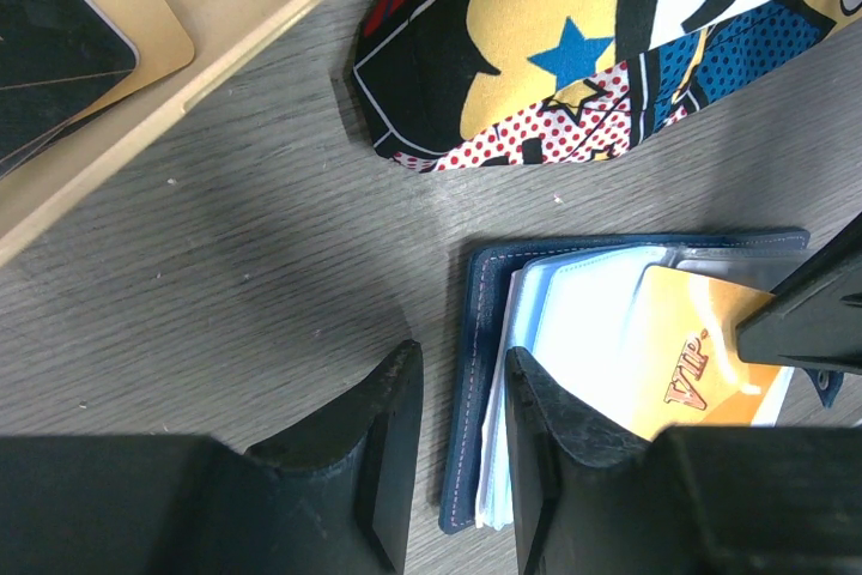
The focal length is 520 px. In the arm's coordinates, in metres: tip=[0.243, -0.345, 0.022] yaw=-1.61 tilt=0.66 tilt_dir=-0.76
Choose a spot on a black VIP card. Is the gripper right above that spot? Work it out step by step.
Black VIP card: at (48, 56)
Where the gripper would land: (450, 342)
Gap right in the picture ≈ -0.076 m
Gap up in the picture ≈ 0.077 m
Picture right, in the arm's axes = (cos(yaw), sin(yaw)) = (cos(-1.61), sin(-1.61)) = (-0.039, -0.999)
Picture up, in the arm's axes = (-sin(yaw), cos(yaw)) = (0.999, -0.039)
Move = gap right · picture right + gap up · picture up = -0.076 · (-0.039, -0.999) + 0.077 · (0.999, -0.039) = (0.080, 0.073) m
Target = tip + move = (0.243, -0.345) + (0.080, 0.073) = (0.323, -0.272) m
Length of the move = √(0.080² + 0.073²) = 0.108 m
Lined up (within 0.02 m)? 0.108 ≥ 0.02, so no
